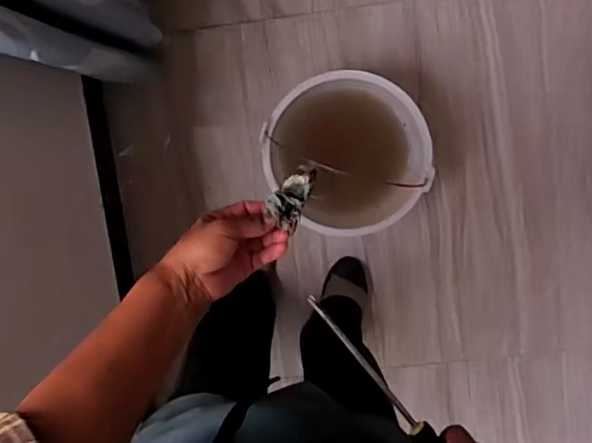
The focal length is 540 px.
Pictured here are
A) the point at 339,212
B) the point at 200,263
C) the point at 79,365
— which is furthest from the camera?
the point at 339,212

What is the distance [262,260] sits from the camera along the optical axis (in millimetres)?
562

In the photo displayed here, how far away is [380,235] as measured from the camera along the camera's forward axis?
1.150 metres

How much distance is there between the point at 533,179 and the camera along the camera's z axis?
111.7 cm

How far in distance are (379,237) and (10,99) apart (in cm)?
73.4

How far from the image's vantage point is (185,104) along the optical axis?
1106 mm

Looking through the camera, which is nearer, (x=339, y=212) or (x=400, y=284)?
(x=339, y=212)

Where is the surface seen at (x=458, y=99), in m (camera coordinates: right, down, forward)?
(0.333, -0.251, 1.096)

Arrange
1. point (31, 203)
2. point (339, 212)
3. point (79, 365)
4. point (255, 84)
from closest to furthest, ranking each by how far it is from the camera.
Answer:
point (79, 365) < point (31, 203) < point (339, 212) < point (255, 84)

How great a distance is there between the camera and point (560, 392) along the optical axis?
1190 millimetres

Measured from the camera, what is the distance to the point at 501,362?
1.176 metres

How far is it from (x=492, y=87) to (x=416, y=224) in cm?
32.0

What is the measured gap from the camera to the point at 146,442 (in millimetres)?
631

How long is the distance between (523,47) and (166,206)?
798mm

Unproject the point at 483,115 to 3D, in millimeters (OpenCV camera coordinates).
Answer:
(385, -219, 1101)

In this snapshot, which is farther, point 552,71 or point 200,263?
point 552,71

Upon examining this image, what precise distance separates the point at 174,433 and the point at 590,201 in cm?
92.9

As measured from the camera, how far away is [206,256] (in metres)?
0.493

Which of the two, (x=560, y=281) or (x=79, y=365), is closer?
(x=79, y=365)

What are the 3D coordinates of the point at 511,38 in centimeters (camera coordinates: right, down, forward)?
(43.1, -36.7, 106.8)

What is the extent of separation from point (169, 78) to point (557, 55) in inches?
30.87

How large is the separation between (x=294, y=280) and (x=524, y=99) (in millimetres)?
605

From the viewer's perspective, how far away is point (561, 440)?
1.208m
